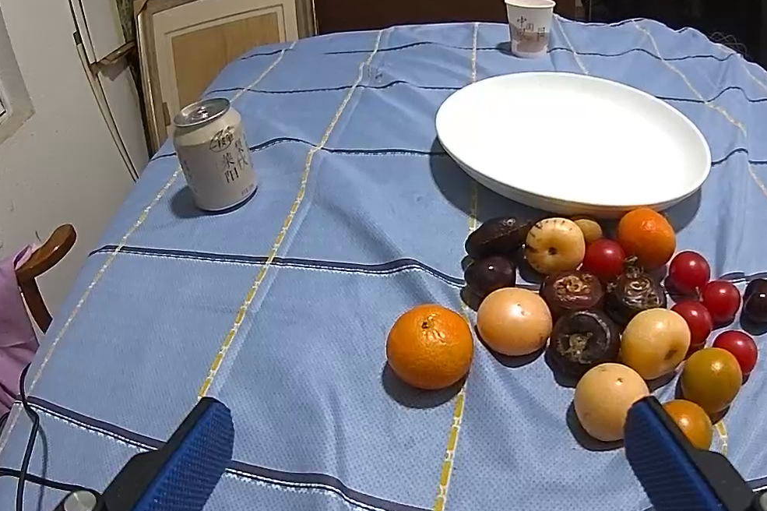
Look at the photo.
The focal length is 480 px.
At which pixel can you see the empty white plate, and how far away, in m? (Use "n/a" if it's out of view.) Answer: (573,138), 0.446 m
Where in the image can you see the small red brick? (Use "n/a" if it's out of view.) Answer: n/a
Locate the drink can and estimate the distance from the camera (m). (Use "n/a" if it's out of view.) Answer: (213,155), 0.367 m
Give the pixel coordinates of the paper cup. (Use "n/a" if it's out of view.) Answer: (529,26)
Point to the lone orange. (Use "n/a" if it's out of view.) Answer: (430,345)
